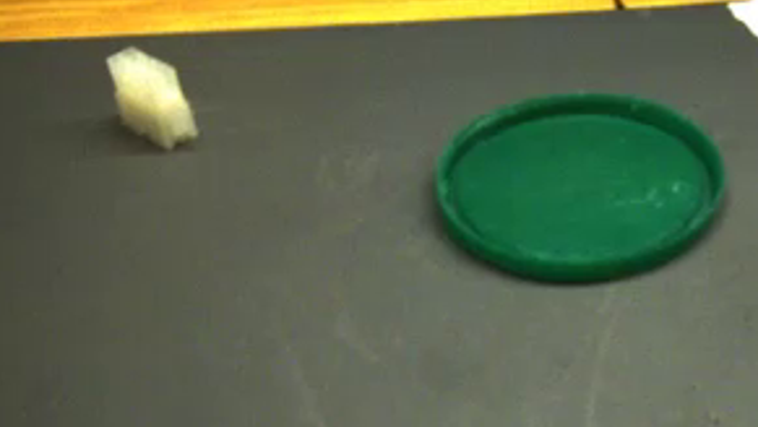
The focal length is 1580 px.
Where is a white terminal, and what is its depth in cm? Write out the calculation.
Location: (152, 105)
Edges: (129, 48), (170, 149)
Size in pixels = √((170 − 129)² + (149 − 48)²) = 109 px
Actual size ≈ 3.3 cm
Depth = focal length × actual size / size in pixels = 1580 × 3.3 / 109 = 47.8 cm
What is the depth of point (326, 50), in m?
0.480
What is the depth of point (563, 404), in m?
0.354
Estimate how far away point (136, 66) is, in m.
0.459
